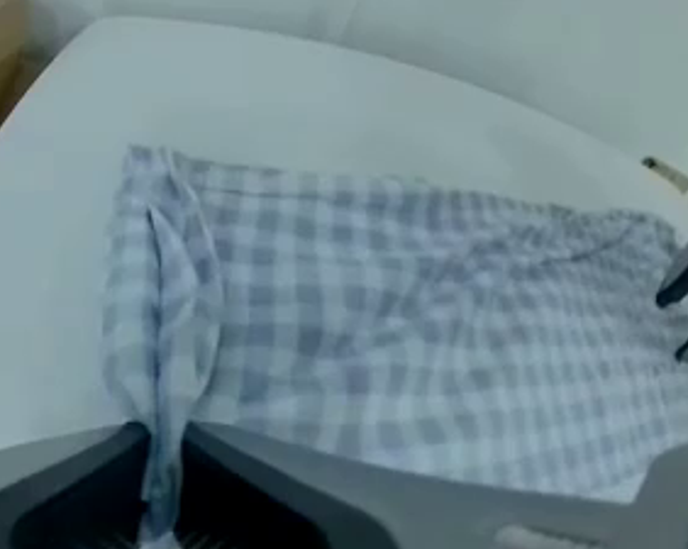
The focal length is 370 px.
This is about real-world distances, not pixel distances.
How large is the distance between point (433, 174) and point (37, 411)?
0.968ft

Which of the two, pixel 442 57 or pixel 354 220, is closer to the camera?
pixel 354 220

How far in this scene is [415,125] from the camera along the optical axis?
0.34m

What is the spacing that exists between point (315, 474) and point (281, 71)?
0.32 metres

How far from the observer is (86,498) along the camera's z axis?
0.06 m

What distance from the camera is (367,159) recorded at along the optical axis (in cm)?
27.3

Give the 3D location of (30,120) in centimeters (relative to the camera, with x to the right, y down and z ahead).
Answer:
(-18.7, -10.0, 16.0)

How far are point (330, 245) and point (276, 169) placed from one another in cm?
5.5

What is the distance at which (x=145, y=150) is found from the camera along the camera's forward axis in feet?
0.59

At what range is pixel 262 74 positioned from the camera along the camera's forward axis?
0.954 ft

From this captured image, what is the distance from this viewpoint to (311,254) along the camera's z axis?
0.19 m

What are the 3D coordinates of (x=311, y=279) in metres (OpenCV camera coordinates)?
(-0.015, 0.002, 0.183)

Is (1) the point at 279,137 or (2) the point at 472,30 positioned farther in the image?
(2) the point at 472,30

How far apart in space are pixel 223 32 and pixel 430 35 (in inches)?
11.46

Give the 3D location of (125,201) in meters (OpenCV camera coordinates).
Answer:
(-0.101, -0.035, 0.152)

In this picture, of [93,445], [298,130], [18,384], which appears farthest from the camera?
[298,130]

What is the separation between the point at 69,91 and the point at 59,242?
0.14 metres

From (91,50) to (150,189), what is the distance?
19.4 centimetres

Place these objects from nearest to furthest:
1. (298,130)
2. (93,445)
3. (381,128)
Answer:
(93,445)
(298,130)
(381,128)

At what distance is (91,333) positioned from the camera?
4.85 inches

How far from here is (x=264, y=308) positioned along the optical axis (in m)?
0.16

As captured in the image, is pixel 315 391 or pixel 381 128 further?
pixel 381 128

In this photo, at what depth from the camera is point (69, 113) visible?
17.8 centimetres
